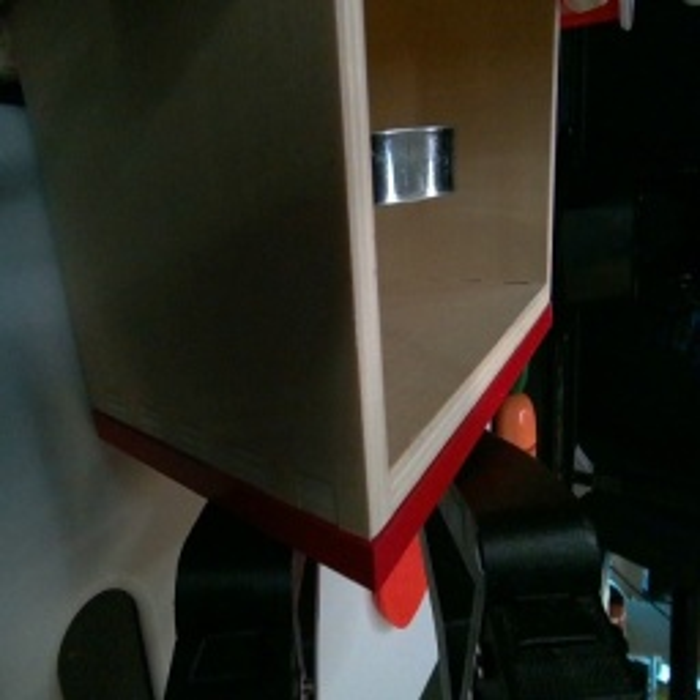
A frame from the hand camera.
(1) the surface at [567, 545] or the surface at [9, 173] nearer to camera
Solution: The surface at [567, 545]
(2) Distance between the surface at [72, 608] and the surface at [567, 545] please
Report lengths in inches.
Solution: 5.0 in
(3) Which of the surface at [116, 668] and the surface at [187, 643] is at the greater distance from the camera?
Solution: The surface at [116, 668]
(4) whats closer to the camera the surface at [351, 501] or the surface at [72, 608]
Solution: The surface at [351, 501]
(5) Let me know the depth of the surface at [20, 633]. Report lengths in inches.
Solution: 4.3 in
